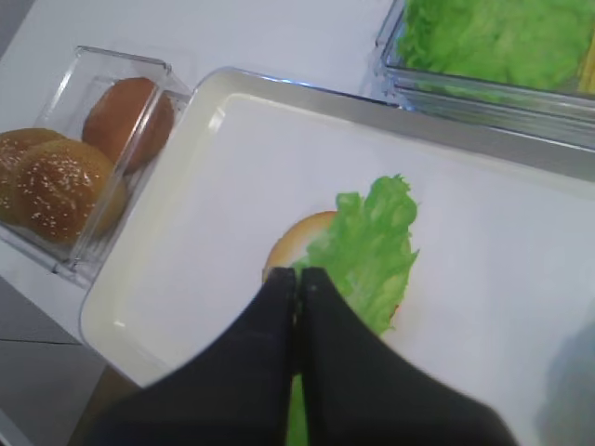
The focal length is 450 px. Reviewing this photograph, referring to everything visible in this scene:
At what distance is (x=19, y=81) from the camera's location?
0.575m

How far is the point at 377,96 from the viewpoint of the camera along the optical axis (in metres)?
0.349

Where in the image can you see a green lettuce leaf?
(372, 242)

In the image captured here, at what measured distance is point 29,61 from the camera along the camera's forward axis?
0.579m

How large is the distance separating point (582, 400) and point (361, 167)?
0.191 metres

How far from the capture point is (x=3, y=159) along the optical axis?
16.05 inches

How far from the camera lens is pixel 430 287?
28.6 centimetres

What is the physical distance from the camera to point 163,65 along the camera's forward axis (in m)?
0.392

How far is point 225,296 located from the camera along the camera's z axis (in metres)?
0.348

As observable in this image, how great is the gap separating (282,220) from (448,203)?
122mm

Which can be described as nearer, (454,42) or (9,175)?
(454,42)

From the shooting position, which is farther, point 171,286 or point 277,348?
point 171,286

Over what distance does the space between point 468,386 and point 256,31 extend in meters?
0.344

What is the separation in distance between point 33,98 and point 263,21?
315 mm

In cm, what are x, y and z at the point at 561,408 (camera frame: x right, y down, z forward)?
(13.7, 10.4, 23.9)

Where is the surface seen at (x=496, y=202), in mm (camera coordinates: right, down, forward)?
(123, -4, 286)

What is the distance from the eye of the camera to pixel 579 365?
242mm

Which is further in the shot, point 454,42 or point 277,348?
point 454,42
